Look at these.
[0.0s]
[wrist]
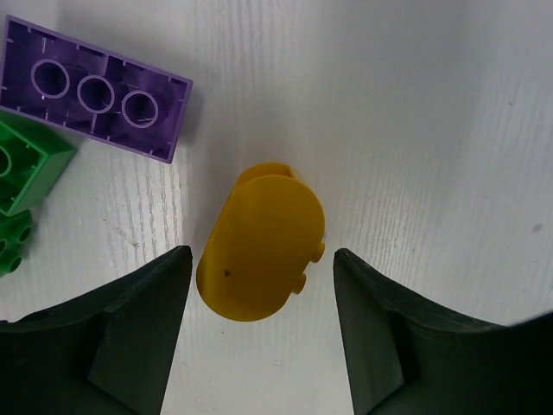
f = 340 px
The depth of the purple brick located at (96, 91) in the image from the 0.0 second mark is twelve centimetres.
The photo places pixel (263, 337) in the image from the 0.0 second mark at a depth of eighteen centimetres.
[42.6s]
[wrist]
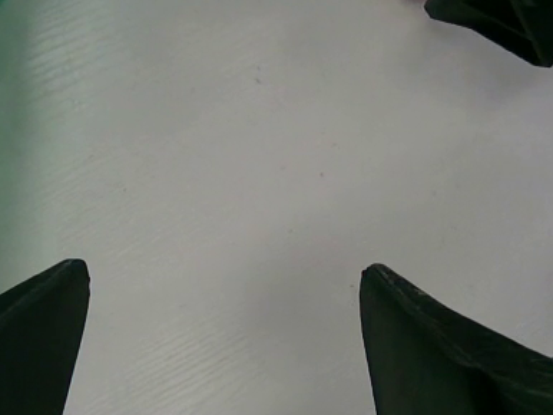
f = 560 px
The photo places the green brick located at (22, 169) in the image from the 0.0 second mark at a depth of thirteen centimetres.
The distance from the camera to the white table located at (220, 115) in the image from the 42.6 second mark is thirty-three centimetres.
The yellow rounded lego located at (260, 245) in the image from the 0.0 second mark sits thirteen centimetres from the camera.
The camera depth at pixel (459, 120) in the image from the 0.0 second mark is fifteen centimetres.
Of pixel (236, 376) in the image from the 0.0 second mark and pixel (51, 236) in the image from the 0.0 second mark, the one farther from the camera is pixel (236, 376) in the image from the 0.0 second mark.
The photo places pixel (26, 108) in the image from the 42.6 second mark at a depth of thirty centimetres.
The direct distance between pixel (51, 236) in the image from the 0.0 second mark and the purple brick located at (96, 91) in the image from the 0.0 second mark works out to eight centimetres.
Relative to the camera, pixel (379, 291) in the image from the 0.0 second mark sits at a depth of nine centimetres.
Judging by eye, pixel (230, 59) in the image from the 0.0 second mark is fourteen centimetres from the camera.
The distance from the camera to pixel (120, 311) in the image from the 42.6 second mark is thirty-two centimetres.
